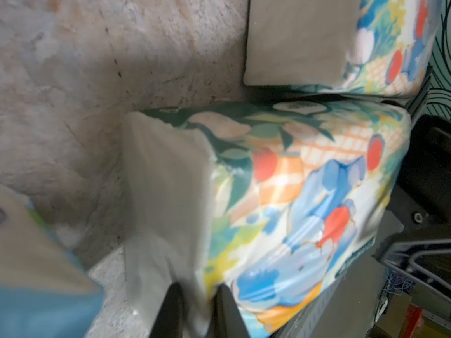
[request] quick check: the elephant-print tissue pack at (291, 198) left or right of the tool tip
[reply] right
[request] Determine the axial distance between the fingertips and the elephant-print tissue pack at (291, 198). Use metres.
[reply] 0.010 meters
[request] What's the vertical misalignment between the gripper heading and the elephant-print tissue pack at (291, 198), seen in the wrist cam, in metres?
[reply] up: 0.032 meters
